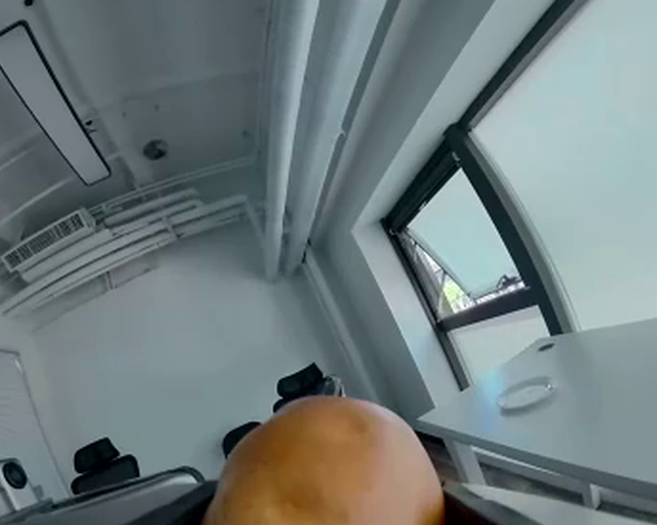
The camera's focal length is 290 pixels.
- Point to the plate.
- (x=528, y=392)
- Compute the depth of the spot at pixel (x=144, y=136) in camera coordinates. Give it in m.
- 2.22 metres
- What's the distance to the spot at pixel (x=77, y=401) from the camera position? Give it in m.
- 2.10 metres
